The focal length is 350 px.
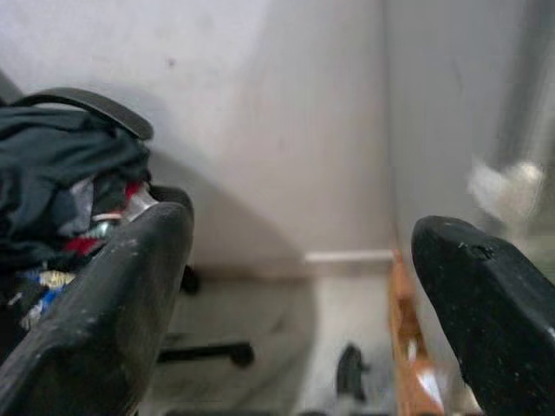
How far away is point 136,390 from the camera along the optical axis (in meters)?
0.067

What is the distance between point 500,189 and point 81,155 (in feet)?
1.900

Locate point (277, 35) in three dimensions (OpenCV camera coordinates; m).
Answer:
(0.000, -0.306, 0.622)

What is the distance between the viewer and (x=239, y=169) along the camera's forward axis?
0.835 m

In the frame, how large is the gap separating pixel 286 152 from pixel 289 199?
125 mm

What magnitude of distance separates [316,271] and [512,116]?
2.673 feet

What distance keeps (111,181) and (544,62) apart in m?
0.580

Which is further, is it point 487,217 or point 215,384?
point 215,384

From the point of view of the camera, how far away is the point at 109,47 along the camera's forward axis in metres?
0.681

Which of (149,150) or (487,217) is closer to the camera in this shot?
(487,217)

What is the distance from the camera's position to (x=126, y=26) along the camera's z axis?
0.652 metres

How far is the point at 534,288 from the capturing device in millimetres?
61

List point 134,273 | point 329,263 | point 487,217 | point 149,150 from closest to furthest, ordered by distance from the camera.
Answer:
1. point 134,273
2. point 487,217
3. point 149,150
4. point 329,263

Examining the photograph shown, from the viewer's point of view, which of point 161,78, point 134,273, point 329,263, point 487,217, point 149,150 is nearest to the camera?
point 134,273

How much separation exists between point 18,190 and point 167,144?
34.9 cm

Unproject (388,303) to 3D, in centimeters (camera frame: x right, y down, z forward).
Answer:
(28.8, 24.8, 90.8)

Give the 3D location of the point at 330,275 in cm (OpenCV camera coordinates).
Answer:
(14.9, 19.0, 99.3)

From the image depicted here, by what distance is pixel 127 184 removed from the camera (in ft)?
1.997

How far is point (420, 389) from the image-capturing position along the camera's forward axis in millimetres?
574

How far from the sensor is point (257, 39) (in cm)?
63.1

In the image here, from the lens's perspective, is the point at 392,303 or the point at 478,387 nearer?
the point at 478,387

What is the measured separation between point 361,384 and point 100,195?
67.7 centimetres

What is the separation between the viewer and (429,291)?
91 millimetres
